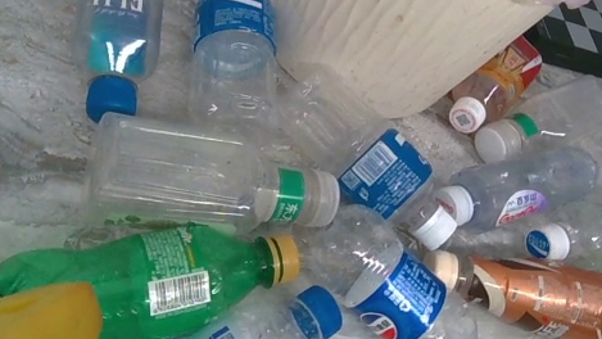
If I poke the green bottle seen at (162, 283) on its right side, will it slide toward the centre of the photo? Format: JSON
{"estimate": "no"}
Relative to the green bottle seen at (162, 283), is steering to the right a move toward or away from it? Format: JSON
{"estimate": "away from"}
